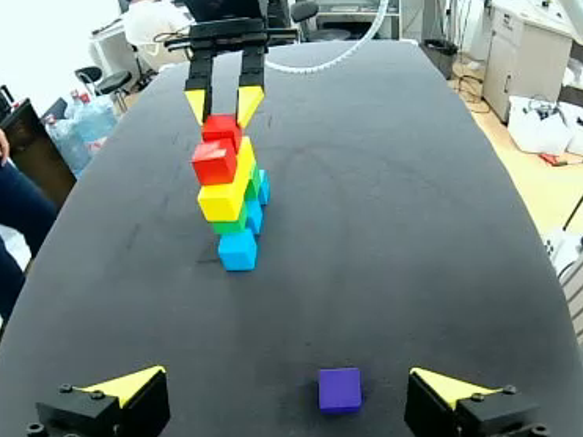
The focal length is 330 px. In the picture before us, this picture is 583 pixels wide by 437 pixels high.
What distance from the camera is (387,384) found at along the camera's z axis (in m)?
0.24

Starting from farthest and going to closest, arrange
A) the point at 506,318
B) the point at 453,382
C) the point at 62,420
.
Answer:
the point at 506,318 > the point at 453,382 > the point at 62,420

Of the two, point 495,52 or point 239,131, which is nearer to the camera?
point 239,131

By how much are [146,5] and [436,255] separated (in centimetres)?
217.3

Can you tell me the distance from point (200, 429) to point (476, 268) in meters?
0.31

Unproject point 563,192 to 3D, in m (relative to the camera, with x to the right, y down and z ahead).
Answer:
(1.474, -0.188, 1.349)

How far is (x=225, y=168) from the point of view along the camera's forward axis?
10.89 inches

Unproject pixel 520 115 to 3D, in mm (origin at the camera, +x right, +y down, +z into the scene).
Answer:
(1332, -639, 1532)

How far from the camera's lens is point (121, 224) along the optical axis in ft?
1.34

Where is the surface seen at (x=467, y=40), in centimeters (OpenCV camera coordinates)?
(148.0, -155.5, 222.9)

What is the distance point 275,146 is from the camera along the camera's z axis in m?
0.47

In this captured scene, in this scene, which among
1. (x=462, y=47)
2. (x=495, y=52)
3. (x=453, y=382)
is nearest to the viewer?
(x=453, y=382)

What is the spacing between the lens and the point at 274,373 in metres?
0.26

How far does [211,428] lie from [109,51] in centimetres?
312.5

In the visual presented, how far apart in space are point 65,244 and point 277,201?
1.035 ft

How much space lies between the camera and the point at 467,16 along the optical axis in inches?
80.50

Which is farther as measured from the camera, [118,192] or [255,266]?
[118,192]

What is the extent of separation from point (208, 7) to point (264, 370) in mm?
332

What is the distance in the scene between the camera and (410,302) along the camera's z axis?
287 mm

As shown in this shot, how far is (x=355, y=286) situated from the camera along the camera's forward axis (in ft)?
1.00

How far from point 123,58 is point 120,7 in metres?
0.67

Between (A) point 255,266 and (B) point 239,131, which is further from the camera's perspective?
(A) point 255,266

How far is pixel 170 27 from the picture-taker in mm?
1708
